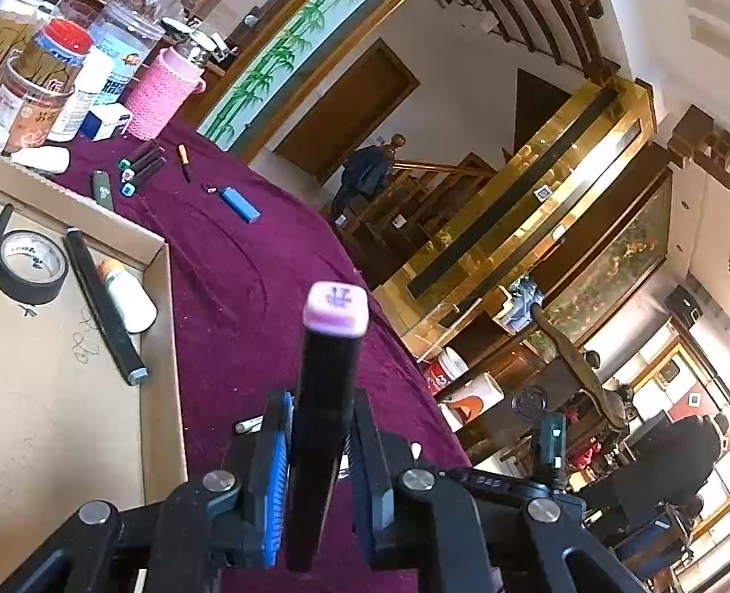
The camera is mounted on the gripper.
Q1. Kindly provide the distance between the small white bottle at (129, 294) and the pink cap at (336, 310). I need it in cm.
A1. approximately 23.9 cm

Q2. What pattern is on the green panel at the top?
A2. It has a pattern of green bamboo stalks and leaves.

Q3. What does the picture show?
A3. A gripper holds a marker upright over a cloth-covered table with a cardboard box, pens and jars, in a large room with people in the background.

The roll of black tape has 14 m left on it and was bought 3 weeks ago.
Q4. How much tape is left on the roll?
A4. 14 m

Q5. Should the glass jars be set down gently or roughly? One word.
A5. Gently

